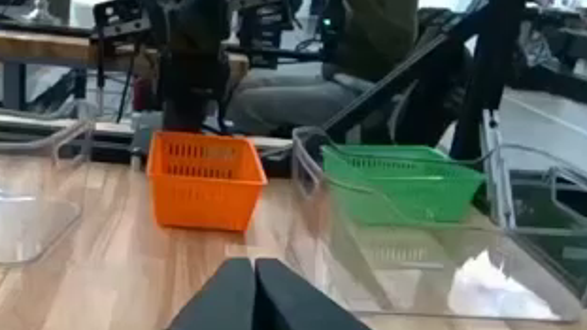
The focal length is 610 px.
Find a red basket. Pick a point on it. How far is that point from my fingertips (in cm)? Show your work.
Where the fingertips would meet: at (262, 288), depth: about 11.0 cm
Red basket: at (191, 157), depth: about 67.0 cm
Forward = object depth - fingertip depth = 67.0 - 11.0 = 56.0 cm
Right of the fingertips: about -2.6 cm
Down from the fingertips: about -4.6 cm
Distance = sqrt(forward^2 + right^2 + down^2) = sqrt(56.0^2 + (-2.6)^2 + (-4.6)^2) = 56.2 cm
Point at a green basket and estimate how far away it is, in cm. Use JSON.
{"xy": [414, 176], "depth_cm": 71.0}
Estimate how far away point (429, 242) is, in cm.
62.5
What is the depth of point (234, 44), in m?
0.637
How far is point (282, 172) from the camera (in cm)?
76.9
